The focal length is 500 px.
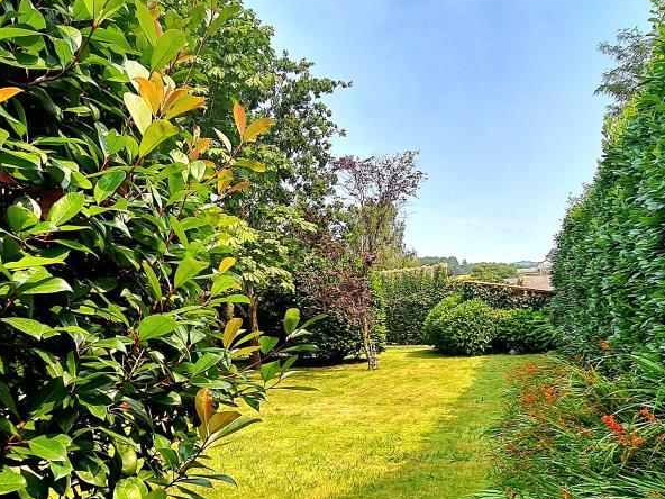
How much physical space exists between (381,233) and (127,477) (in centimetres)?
1697

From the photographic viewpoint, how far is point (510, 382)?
27.9 ft

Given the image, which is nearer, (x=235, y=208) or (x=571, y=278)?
(x=571, y=278)

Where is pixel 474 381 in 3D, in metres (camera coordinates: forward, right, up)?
(10.62, 2.96, -2.92)

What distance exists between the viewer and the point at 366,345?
46.3 feet

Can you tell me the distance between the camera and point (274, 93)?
646 inches

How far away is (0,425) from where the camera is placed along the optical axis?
997 mm

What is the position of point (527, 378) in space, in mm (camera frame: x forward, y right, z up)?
(7019, 2671, -1871)

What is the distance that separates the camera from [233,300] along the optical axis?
1.67 m

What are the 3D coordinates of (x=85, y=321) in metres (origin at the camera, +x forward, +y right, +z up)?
(1.34, -0.70, -0.21)

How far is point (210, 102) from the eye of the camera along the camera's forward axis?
13.0 meters

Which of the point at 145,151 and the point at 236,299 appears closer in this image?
the point at 145,151

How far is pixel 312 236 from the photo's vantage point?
15.4 meters

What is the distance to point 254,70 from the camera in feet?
45.1

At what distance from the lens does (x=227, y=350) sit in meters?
1.66

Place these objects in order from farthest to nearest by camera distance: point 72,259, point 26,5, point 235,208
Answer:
point 235,208
point 72,259
point 26,5

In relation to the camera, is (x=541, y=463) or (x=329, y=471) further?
(x=329, y=471)

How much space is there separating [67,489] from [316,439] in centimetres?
577

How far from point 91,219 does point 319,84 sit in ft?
52.4

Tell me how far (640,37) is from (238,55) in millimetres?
22569

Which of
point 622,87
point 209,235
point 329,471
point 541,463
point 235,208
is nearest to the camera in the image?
point 209,235

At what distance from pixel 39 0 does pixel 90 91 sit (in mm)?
241

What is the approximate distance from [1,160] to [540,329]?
12366 mm
